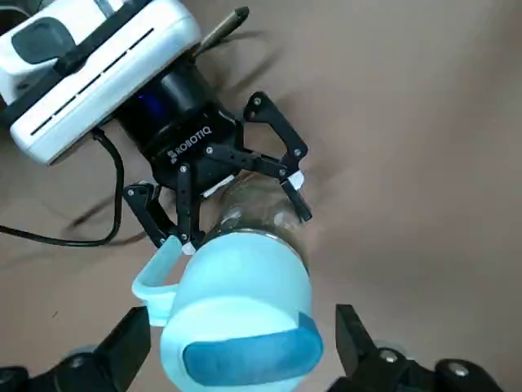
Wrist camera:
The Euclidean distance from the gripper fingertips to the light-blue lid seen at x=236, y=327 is 38 mm.
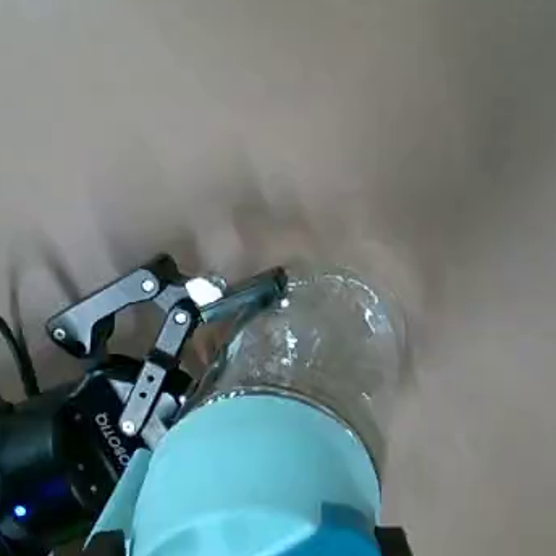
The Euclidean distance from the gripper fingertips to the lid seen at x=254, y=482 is 25 mm.
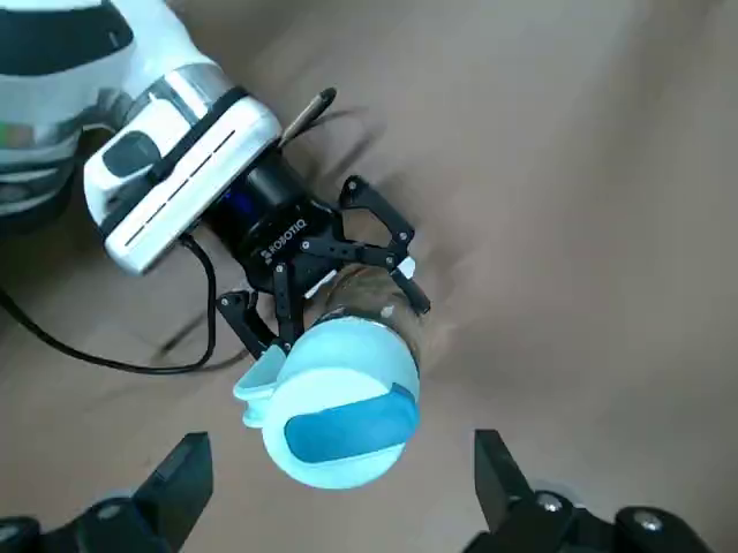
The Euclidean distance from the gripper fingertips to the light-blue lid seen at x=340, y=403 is 22 mm.
